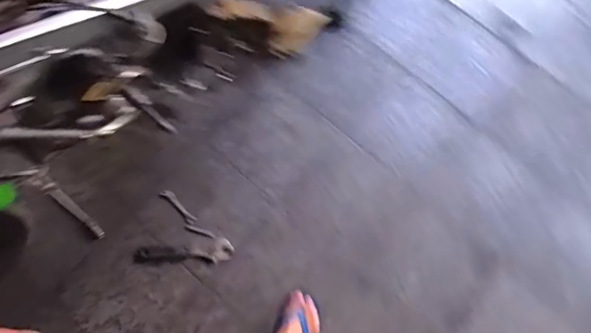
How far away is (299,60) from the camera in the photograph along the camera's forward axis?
53.00 inches

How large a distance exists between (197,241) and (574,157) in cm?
118.9

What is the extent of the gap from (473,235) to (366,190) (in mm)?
339

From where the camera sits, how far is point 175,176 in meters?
1.282

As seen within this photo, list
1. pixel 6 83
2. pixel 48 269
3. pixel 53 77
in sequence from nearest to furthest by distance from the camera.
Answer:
pixel 6 83 → pixel 53 77 → pixel 48 269

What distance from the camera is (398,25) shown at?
1444 millimetres

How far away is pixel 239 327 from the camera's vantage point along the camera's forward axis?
1.175m

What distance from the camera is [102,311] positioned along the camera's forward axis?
3.826 ft

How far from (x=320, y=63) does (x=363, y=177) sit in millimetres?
383

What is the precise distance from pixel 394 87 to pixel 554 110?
53.1 cm

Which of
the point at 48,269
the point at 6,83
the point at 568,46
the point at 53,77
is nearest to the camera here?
the point at 6,83

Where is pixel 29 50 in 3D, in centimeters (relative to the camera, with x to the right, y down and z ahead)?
(-35.9, -15.6, 59.2)

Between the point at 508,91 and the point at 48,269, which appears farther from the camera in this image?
the point at 508,91

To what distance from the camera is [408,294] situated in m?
1.231

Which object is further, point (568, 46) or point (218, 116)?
point (568, 46)

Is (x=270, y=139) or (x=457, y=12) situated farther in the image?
(x=457, y=12)

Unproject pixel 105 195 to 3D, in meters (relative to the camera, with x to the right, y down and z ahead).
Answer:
(-0.541, 0.081, 1.245)

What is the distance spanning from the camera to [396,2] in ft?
4.699

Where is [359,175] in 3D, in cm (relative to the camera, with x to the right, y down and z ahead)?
(18.9, 2.6, 130.0)

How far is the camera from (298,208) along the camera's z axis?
127.2cm

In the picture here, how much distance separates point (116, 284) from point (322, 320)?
57.0cm

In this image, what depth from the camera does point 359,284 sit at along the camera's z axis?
1239 millimetres

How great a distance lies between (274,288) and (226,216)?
244mm
